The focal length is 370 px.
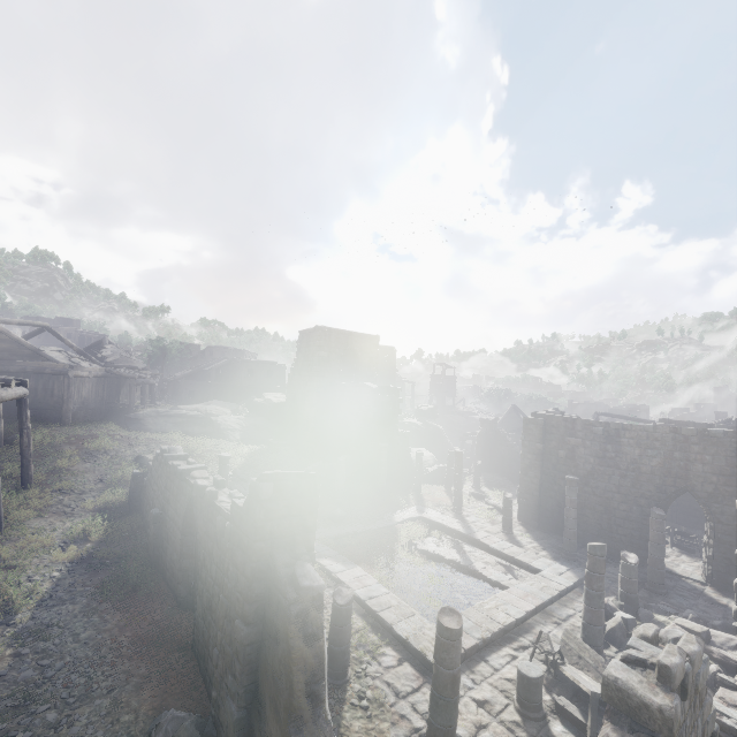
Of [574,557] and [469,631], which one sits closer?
[469,631]

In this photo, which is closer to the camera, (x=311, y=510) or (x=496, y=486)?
(x=311, y=510)

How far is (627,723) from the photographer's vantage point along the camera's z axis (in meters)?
4.72

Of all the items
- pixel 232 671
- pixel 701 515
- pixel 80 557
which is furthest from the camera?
pixel 701 515

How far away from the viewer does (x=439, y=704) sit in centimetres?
686

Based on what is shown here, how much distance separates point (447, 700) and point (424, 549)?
40.0 feet

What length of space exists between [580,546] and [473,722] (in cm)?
1459

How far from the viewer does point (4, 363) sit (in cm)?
2498

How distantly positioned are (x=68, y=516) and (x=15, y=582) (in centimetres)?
538

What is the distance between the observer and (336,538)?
59.7 ft

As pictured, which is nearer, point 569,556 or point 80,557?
point 80,557

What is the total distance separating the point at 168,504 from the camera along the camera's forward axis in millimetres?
12977

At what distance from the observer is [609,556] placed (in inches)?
746

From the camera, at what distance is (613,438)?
19.7 m

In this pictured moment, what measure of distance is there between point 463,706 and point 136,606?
9.68m

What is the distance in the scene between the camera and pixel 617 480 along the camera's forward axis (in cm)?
1933

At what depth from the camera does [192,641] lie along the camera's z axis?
383 inches

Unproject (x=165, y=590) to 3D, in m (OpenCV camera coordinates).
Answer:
(-6.71, 7.32, 12.17)

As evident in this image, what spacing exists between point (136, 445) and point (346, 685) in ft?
69.2

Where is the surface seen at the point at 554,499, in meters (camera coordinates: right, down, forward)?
(10.98, 7.71, 21.75)

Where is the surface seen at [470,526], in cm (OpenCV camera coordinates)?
(567, 880, 2048)

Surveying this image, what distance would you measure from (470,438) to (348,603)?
120ft

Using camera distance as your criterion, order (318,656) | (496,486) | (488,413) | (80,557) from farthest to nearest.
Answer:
(488,413), (496,486), (80,557), (318,656)
